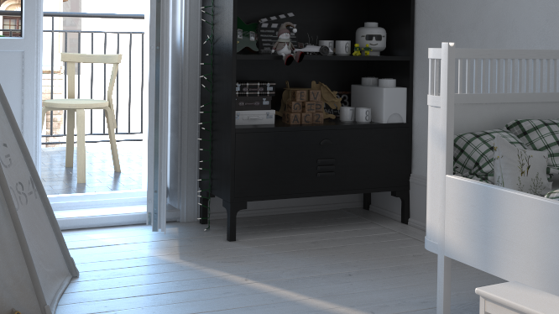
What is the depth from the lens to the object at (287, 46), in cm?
315.4
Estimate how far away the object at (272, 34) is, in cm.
343.4
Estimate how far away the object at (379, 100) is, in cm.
350.0
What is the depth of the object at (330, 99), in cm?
345.8
